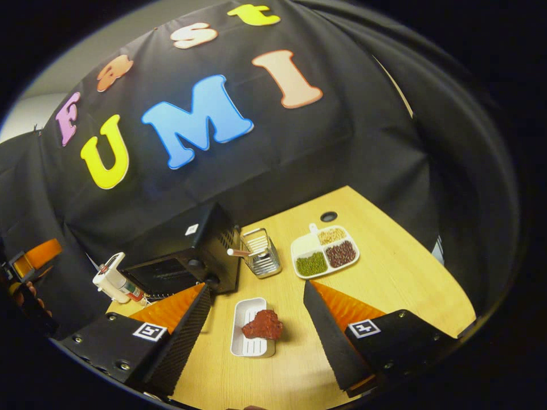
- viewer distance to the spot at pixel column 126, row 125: 489 mm.
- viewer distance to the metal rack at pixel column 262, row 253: 420 mm.
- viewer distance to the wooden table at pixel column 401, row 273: 279 mm.
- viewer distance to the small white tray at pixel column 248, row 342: 252 mm.
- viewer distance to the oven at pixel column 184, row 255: 343 mm.
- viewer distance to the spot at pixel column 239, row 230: 626 mm.
